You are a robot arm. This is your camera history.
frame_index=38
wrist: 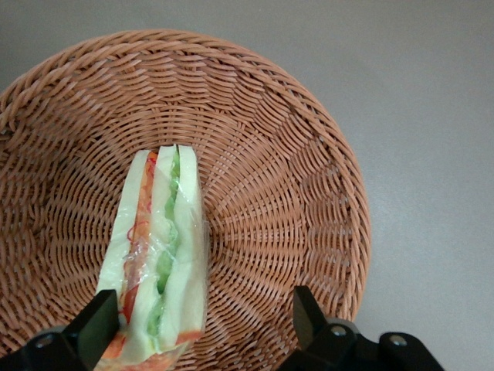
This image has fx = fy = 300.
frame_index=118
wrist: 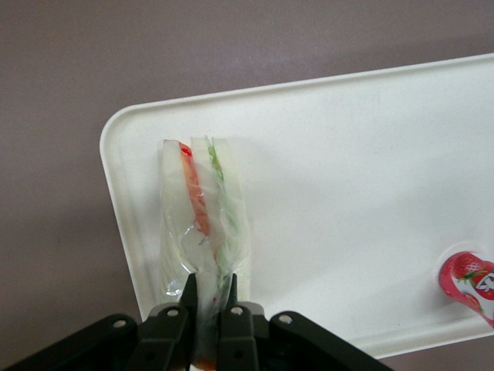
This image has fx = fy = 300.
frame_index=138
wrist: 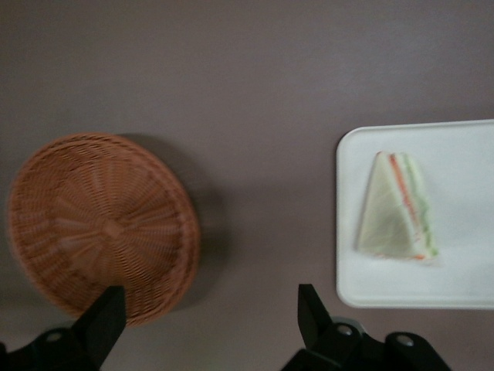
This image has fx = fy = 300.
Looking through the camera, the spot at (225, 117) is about 425 mm away.
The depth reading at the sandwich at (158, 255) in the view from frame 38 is 157 mm.
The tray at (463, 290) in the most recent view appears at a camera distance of 433 mm.
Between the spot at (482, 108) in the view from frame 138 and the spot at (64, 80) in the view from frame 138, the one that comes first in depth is the spot at (482, 108) in the view from frame 138.
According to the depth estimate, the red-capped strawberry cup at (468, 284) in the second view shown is 261 mm from the camera.
